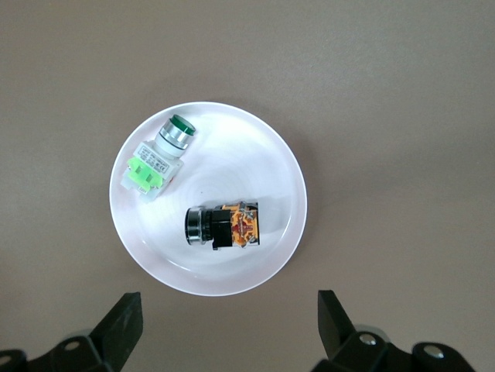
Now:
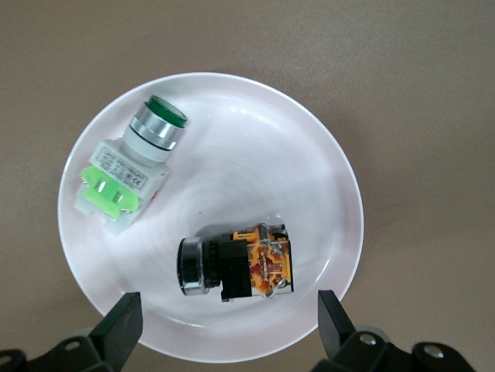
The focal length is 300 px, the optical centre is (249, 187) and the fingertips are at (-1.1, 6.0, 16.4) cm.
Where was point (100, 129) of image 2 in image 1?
[141, 134]
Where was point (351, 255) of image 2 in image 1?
[300, 223]
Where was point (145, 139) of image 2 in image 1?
[168, 142]
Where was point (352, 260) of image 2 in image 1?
[300, 226]
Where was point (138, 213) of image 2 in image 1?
[161, 189]
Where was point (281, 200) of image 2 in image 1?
[255, 185]
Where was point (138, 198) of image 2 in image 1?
[162, 178]
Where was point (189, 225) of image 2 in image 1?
[193, 200]
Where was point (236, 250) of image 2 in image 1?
[223, 216]
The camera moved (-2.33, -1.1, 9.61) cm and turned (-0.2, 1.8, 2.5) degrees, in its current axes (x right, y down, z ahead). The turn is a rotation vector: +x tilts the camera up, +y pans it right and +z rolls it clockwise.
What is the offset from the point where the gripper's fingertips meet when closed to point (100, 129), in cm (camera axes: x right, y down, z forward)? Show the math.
Match in image 1: (141, 134)
Lens distortion: small
Corrected for the turn = (141, 134) rotated by (0.2, -1.8, -2.5) degrees = (128, 137)
Parallax in x = 128 − 100 = 28 px
Pixels from centre = 128 − 249 = -121 px
Depth = (focal length × move right − pixels from centre × move ahead) ÷ parallax = (300 × (-2.33) − (-121) × 9.61) ÷ 28 = (-699 − (-1162.81)) ÷ 28 = 463.81 ÷ 28 = 16.6 cm
Right of the camera = (x − centre x) × depth ÷ focal length = (100 − 249) × 16.6 ÷ 300 = -8.2 cm
Down from the camera = (y − centre y) × depth ÷ focal length = (129 − 187) × 16.6 ÷ 300 = -3.2 cm
From the fingertips = (right, down, depth) − fingertips = (-8.2, -3.2, 16.6) − (-1.1, 6.0, 16.4) = (-7.1, -9.2, 0.2) cm
Would closing now pinch that exact spot? no
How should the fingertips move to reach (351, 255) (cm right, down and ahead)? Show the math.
Match in image 1: (300, 223)
Lens distortion: small
Corrected for the turn = (300, 223) rotated by (0.2, -1.8, -2.5) degrees = (292, 220)
Parallax in x = 292 − 351 = -59 px
Pixels from centre = 292 − 249 = 43 px
Depth = (focal length × move right − pixels from centre × move ahead) ÷ parallax = (300 × (-2.33) − 43 × 9.61) ÷ (-59) = (-699 − 413.23) ÷ (-59) = -1112.23 ÷ (-59) = 18.9 cm
Right of the camera = (x − centre x) × depth ÷ focal length = (351 − 249) × 18.9 ÷ 300 = 6.4 cm
Down from the camera = (y − centre y) × depth ÷ focal length = (255 − 187) × 18.9 ÷ 300 = 4.3 cm
From the fingertips = (right, down, depth) − fingertips = (6.4, 4.3, 18.9) − (-1.1, 6.0, 16.4) = (7.5, -1.7, 2.5) cm
Would closing now pinch that exact spot? no
